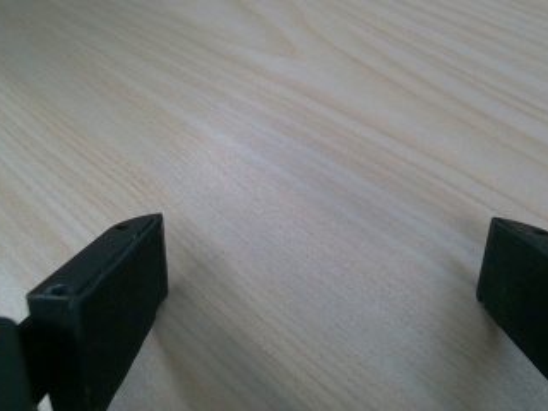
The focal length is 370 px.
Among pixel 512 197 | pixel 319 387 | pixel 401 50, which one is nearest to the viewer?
pixel 319 387

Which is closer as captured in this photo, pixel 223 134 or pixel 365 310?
pixel 365 310

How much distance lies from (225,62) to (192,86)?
0.66 inches

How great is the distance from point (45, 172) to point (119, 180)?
2.5cm

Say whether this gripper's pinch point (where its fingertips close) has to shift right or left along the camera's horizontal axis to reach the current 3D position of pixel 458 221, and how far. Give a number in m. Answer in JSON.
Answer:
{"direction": "right", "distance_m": 0.043}

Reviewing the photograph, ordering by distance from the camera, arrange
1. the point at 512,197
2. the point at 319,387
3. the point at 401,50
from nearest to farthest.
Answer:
1. the point at 319,387
2. the point at 512,197
3. the point at 401,50

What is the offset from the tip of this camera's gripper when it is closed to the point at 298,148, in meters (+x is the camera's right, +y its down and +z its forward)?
(-0.004, -0.025, 0.011)

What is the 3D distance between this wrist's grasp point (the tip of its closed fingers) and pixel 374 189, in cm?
2.2

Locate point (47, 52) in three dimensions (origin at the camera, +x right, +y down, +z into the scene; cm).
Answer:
(-8.9, -6.0, 14.8)

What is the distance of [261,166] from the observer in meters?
0.120

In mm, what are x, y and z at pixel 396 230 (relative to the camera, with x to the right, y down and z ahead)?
(36, 7, 108)

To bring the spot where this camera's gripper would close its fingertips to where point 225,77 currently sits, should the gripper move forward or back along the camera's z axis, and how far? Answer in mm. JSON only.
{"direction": "forward", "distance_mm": 27}

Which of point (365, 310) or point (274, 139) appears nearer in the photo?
point (365, 310)

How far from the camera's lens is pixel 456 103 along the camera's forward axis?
0.430ft

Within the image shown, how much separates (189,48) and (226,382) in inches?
4.78

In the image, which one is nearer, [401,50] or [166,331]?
[166,331]

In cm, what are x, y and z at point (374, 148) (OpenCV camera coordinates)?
(3.3, -1.9, 12.3)

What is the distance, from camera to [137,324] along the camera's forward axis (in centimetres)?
6.9

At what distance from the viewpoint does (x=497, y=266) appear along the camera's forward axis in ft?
0.269

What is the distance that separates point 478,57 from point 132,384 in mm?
161

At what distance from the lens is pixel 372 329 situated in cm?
9.5

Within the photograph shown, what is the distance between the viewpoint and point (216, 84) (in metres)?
0.138

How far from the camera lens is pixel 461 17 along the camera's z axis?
0.502 feet

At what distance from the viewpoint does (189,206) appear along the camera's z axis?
0.114 meters

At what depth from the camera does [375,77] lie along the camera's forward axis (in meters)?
0.138

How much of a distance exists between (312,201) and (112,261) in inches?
2.59
